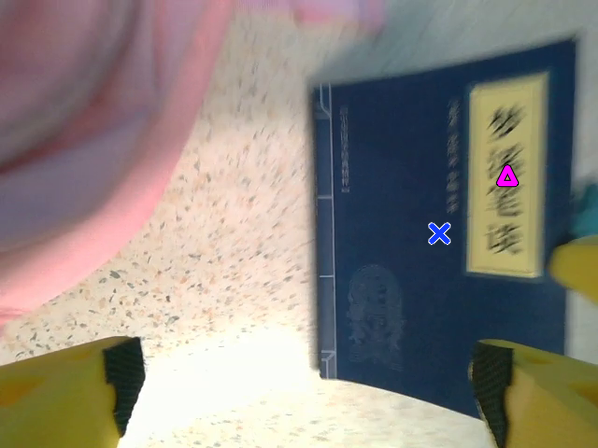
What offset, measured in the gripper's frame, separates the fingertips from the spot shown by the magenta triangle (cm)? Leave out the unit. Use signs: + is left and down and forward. (-9.6, -1.6, +9.7)
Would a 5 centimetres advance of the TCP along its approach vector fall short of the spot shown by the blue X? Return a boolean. true
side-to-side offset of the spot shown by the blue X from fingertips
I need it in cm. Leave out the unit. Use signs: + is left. -7.1
